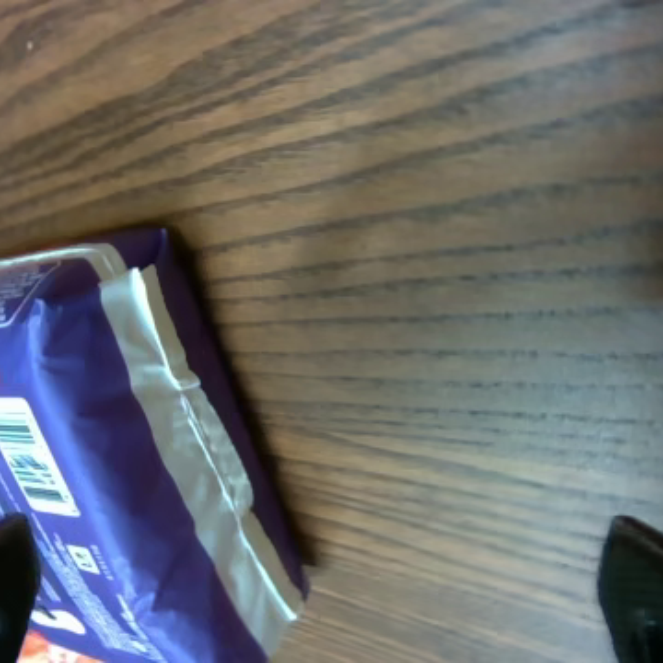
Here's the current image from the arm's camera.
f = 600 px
Relative to the barcode @ x=11, y=420, the gripper is on the right.
Relative to the package @ x=19, y=374, the barcode @ x=11, y=420 is, in the camera's directions, 0.2 inches to the left, 0.5 inches down and 0.3 inches forward.
